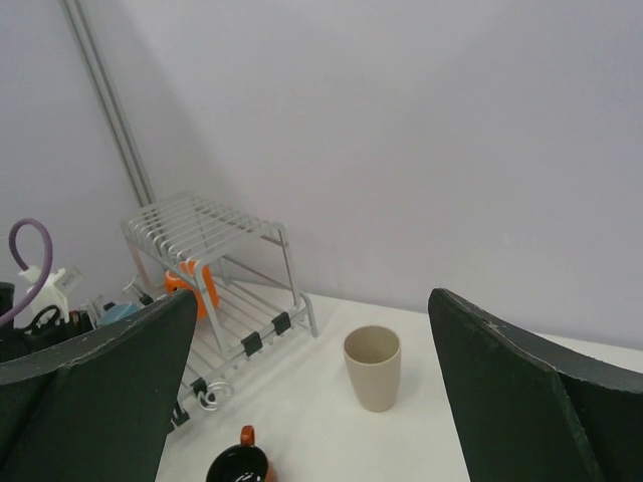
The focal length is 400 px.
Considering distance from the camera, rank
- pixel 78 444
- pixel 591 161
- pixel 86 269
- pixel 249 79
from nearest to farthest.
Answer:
pixel 78 444, pixel 591 161, pixel 249 79, pixel 86 269

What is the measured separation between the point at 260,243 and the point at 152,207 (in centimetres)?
22.6

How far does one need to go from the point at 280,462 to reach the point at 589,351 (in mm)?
485

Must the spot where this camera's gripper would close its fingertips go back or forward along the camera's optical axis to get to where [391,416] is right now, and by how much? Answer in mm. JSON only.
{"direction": "forward", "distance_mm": 396}

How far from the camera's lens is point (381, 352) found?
1.846ft

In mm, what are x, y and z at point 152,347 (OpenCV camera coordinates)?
(-48, 29, 110)

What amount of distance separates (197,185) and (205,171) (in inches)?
1.89

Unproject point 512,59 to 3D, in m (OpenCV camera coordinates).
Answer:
(0.242, -0.233, 0.492)

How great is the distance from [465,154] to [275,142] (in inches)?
12.80

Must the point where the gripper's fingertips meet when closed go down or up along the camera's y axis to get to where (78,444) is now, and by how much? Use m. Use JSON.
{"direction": "down", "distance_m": 0.020}

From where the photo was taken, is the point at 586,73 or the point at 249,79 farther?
the point at 249,79

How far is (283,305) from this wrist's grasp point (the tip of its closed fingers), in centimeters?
67.8

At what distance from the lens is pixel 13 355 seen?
1.402 ft

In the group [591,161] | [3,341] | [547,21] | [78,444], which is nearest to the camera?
[78,444]

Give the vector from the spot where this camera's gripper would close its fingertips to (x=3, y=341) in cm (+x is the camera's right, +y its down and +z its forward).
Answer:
(-34.0, 8.6, 27.2)

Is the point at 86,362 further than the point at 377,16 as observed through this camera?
No

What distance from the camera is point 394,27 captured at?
1.756ft

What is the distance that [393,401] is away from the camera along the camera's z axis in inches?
21.76

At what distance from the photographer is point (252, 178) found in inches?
30.25

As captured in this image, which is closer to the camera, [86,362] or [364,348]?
[86,362]

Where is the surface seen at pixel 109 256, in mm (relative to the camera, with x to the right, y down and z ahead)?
(-467, 27, 860)

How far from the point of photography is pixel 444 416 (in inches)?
20.98

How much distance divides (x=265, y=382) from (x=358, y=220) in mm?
316

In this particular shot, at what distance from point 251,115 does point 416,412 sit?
1.814ft

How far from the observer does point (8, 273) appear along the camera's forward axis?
693 millimetres

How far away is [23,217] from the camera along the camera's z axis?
0.71m

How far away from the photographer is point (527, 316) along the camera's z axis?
64.7 cm
